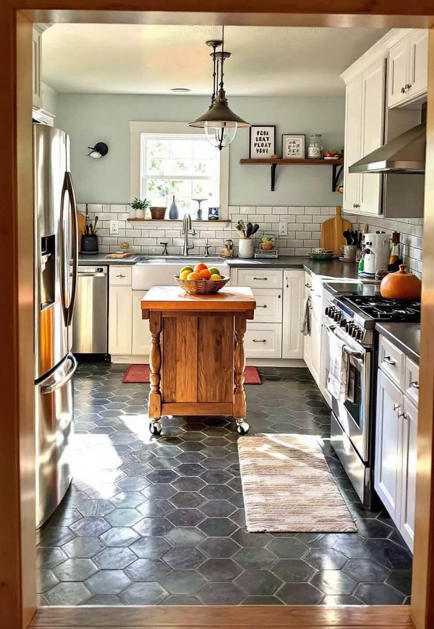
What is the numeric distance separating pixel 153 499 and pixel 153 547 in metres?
0.55

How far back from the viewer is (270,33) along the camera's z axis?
4.70 m

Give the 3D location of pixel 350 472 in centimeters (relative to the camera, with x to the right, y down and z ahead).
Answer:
(74, 88, 415)

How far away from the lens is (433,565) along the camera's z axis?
201 centimetres

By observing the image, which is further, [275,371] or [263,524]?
[275,371]

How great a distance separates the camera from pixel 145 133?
758cm

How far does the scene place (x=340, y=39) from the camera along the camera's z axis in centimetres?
483

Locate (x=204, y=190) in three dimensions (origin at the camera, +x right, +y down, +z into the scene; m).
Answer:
(-0.13, -1.28, 7.75)

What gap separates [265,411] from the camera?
18.3 ft

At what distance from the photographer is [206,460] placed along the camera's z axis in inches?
177

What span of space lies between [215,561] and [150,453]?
4.81 ft

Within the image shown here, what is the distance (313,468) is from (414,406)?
1439mm

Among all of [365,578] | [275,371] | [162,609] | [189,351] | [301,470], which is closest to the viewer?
[162,609]

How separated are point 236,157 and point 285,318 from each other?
1.81m

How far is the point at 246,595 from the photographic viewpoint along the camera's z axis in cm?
292

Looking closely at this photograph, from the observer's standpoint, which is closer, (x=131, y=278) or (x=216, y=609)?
(x=216, y=609)

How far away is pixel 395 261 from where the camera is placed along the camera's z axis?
215 inches

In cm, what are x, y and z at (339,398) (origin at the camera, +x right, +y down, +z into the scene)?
(70, 48, 429)

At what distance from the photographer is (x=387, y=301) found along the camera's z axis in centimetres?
450

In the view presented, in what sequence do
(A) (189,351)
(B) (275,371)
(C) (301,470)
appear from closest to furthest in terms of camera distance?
(C) (301,470) < (A) (189,351) < (B) (275,371)

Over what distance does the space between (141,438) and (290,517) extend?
1.50 metres

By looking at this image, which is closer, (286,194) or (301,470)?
(301,470)

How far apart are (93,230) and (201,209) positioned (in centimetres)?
112
